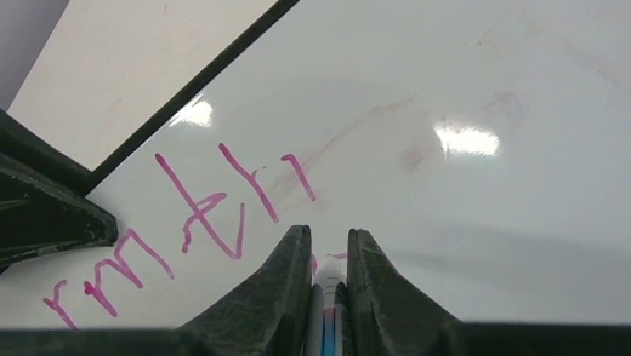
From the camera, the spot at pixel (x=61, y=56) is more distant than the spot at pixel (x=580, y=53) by 45.8 centimeters.
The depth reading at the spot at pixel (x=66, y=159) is 23.7 centimeters.
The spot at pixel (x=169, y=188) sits 22.7 centimeters from the camera.
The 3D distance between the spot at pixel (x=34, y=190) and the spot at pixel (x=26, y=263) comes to 4.5 centimeters.
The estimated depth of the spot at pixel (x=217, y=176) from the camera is 22.3 centimeters.
